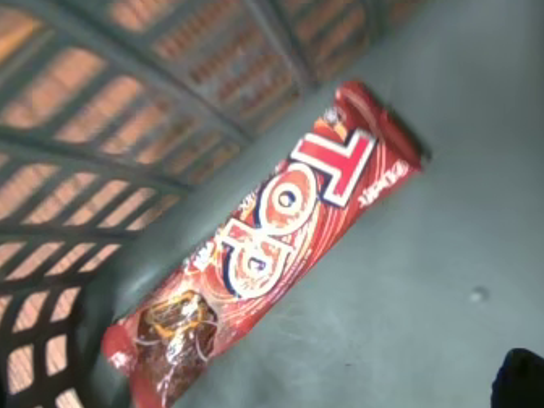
- i need the depth for the spot at pixel 465,68
Answer in a sentence.
- The camera sees the spot at pixel 465,68 at a depth of 235 millimeters.
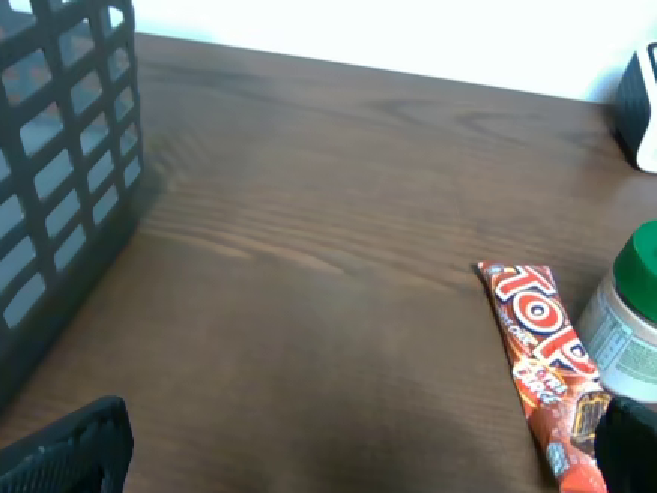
- i need the depth for the spot at pixel 113,486
Answer in a sentence.
- The camera sees the spot at pixel 113,486 at a depth of 93 millimeters.
